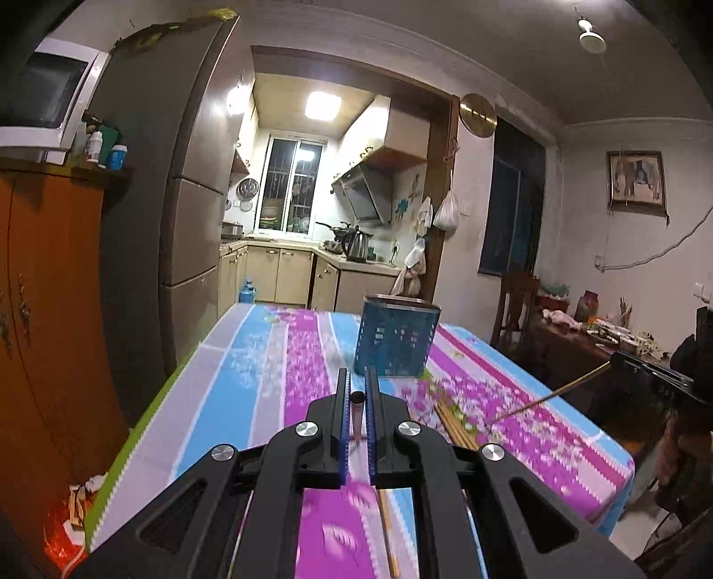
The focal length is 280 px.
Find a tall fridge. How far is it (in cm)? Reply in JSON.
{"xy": [147, 306], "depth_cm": 73.0}
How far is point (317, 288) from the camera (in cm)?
263.4
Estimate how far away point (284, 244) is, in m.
3.123
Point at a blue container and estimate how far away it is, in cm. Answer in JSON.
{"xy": [397, 328], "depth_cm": 48.5}
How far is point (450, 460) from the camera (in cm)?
6.0
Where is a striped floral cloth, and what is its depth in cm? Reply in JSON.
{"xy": [251, 381], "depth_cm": 41.5}
